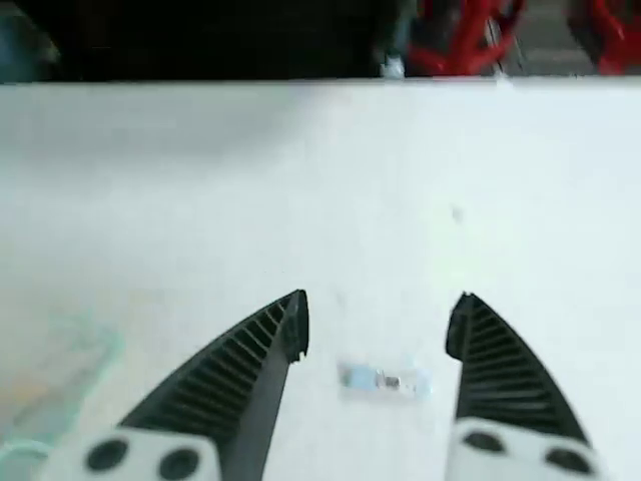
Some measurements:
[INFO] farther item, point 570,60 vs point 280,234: point 570,60
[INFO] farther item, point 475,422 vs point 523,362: point 523,362
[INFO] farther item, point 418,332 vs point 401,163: point 401,163
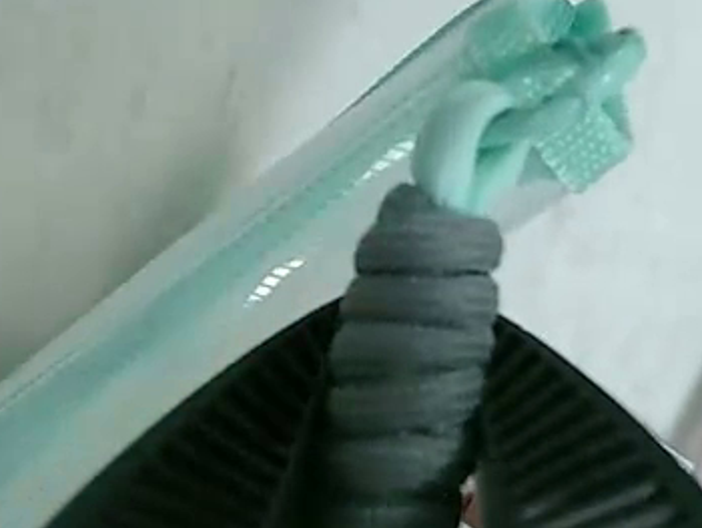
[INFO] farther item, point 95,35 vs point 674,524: point 95,35
